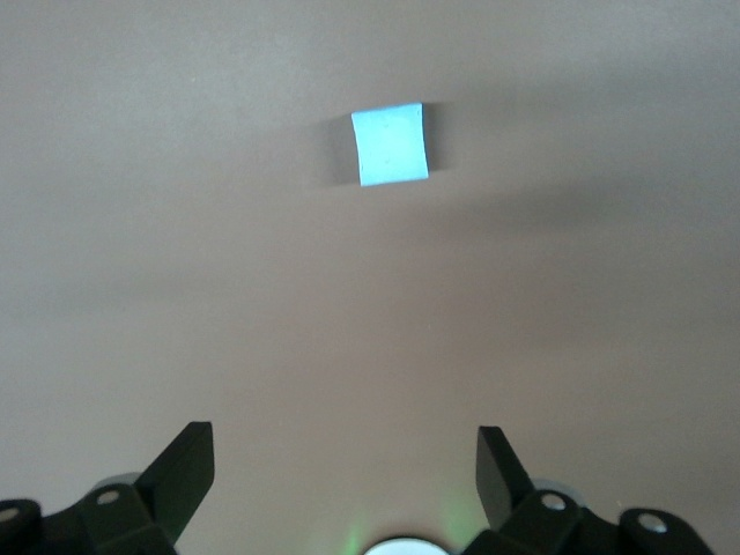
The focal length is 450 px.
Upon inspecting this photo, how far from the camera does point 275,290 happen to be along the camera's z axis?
50.2 centimetres

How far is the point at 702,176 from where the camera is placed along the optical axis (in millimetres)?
439

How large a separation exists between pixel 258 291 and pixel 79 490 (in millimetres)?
427

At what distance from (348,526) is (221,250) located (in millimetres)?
437

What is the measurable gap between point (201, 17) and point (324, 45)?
0.112 m

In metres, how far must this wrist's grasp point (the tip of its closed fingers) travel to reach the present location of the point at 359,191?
0.331

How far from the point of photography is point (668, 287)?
1.591ft

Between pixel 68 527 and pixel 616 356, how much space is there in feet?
1.801

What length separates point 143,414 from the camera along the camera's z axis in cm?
57.5

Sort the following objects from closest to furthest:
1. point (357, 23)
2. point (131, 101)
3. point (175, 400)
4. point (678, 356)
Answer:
point (357, 23), point (131, 101), point (678, 356), point (175, 400)

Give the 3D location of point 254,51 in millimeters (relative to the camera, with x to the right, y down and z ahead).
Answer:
(-109, -212, 409)

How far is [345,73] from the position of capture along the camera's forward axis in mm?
414

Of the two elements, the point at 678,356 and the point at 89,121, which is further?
the point at 678,356

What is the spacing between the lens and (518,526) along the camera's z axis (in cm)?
9.5

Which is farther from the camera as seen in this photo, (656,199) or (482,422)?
(482,422)

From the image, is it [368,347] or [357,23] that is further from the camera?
[368,347]

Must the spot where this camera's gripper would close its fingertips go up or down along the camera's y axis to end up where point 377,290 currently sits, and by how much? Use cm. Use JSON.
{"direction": "up", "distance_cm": 5.3}

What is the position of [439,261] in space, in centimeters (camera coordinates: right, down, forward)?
(7.1, -2.2, 48.2)

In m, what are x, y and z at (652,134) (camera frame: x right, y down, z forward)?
(0.267, -0.142, 0.425)

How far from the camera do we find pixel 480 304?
0.500 m

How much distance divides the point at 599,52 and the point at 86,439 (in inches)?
29.47

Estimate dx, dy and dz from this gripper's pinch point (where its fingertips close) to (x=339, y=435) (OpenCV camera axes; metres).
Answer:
(-0.034, 0.135, 0.413)

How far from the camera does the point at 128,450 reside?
60.0 cm

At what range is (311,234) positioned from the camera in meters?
0.475

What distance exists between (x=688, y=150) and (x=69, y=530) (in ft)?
1.744

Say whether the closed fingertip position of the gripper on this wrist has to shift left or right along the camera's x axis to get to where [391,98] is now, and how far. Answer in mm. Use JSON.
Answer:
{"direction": "right", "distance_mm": 27}

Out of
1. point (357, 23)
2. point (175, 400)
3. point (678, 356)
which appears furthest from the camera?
point (175, 400)
